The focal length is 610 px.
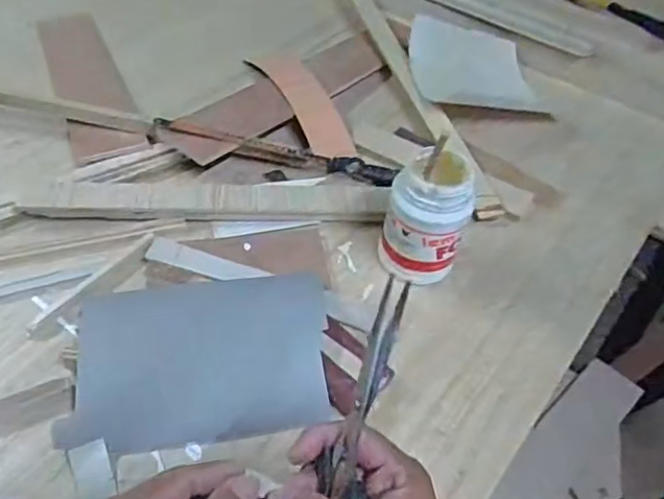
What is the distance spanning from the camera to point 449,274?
66.6 cm

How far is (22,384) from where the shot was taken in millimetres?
526

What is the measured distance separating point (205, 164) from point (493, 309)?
34.8 centimetres

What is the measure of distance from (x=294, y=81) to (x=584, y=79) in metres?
0.383

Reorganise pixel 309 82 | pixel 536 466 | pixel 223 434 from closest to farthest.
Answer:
pixel 223 434, pixel 309 82, pixel 536 466

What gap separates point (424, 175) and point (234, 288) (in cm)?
20.9

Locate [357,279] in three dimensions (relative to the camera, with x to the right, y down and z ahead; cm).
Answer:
(2.5, 3.1, 65.2)

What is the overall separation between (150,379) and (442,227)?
0.303m

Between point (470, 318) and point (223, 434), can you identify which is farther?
point (470, 318)

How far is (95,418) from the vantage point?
1.658 ft

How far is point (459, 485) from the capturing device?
1.733 ft

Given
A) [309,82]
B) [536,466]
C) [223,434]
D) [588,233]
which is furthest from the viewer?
[536,466]

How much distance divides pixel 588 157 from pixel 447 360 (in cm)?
37.1

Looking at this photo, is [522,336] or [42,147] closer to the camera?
[522,336]

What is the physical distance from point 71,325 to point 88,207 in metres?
0.142

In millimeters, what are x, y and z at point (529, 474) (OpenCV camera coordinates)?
(398, 458, 1307)

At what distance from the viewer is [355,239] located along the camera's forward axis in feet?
2.251

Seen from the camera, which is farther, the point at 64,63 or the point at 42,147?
the point at 64,63

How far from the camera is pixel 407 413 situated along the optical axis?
0.558 metres

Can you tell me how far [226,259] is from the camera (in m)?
0.632

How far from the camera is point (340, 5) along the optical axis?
3.126 ft

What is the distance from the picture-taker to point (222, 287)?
0.590m

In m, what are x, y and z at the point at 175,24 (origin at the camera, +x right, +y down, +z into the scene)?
(-0.246, -0.355, 0.933)
